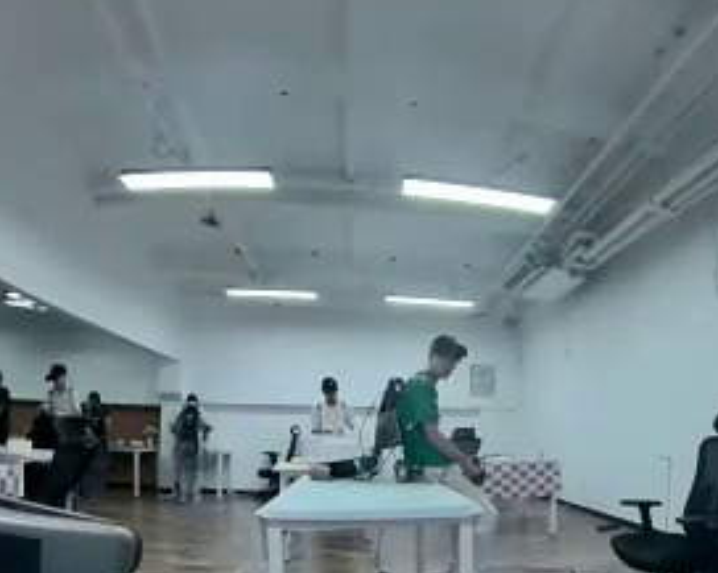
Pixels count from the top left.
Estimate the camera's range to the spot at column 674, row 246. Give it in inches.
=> 111.8 in.
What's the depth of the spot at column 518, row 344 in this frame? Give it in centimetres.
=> 620.8 cm.
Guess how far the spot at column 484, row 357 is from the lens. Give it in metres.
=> 6.149 m.
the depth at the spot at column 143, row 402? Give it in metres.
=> 5.922 m.
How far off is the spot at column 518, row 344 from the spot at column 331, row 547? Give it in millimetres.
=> 4552 mm.
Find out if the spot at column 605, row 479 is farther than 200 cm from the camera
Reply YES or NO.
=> YES.
